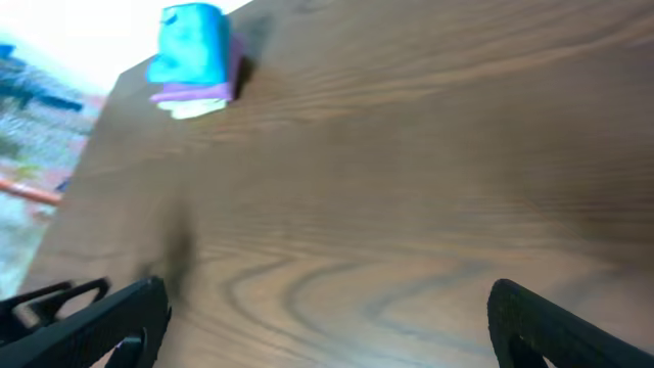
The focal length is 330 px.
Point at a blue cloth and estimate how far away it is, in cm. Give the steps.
Location: (191, 59)
Endpoints: (159, 42), (228, 45)
Apparent span = √((228 - 159)² + (45 - 42)²) = 69 px
Actual span ≈ 10.9 cm
Distance = focal length · actual span / apparent span = 330 · 10.9 / 69 = 52.1 cm
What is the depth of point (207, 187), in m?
0.503
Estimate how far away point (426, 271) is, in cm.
28.2
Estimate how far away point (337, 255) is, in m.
0.336
